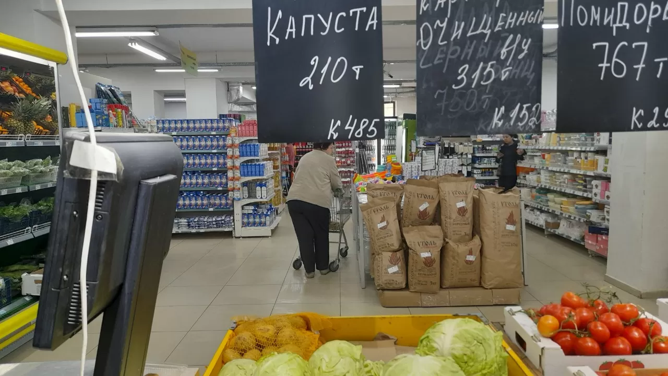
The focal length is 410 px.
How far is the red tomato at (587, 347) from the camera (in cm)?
169.8
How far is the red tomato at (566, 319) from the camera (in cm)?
179.1
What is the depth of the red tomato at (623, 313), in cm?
187.5
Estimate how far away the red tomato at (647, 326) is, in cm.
179.2
